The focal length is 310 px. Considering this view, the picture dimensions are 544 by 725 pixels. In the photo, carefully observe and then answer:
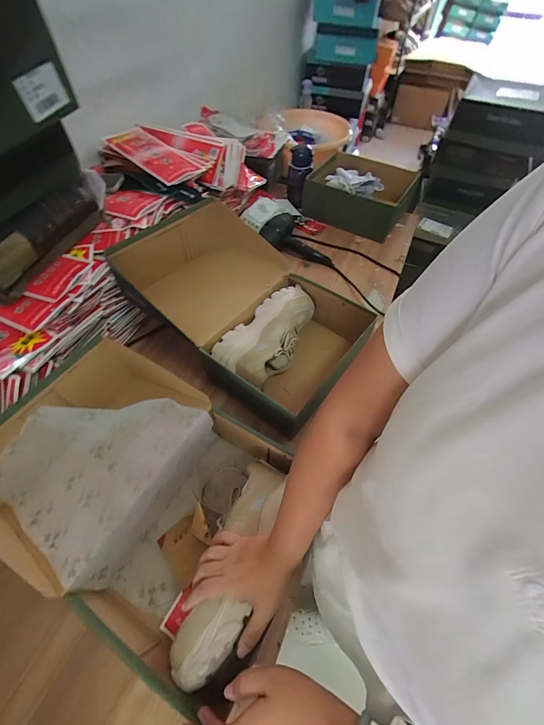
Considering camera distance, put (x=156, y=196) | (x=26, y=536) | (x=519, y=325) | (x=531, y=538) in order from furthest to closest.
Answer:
1. (x=156, y=196)
2. (x=26, y=536)
3. (x=519, y=325)
4. (x=531, y=538)

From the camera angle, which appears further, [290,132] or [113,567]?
[290,132]

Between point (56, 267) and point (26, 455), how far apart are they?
1.202ft

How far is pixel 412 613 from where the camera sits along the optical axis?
18.8 centimetres

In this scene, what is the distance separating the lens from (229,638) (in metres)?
0.375

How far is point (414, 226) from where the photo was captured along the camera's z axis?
113.6cm

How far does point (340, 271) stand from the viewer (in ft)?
3.169

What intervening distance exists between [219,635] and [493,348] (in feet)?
1.448

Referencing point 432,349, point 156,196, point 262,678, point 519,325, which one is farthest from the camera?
point 156,196

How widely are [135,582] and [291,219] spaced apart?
103.0 centimetres

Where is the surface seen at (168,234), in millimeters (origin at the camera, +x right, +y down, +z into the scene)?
(-246, -305, 731)

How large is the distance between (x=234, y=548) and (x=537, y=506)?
0.384 m

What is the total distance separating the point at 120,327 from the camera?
749mm

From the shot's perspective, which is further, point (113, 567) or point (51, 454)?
point (51, 454)

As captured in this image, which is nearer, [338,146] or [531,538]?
[531,538]

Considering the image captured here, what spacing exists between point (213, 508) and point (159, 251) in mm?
585

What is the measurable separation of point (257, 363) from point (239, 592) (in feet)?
1.290

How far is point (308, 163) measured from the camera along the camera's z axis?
1064 millimetres

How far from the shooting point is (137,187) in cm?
78.4

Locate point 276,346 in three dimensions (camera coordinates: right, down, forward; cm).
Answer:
(1.0, -3.6, 68.1)

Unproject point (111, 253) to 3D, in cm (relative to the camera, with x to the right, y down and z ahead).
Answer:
(-33.9, -23.1, 64.8)

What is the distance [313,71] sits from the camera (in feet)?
6.159

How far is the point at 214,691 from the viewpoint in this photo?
380 mm
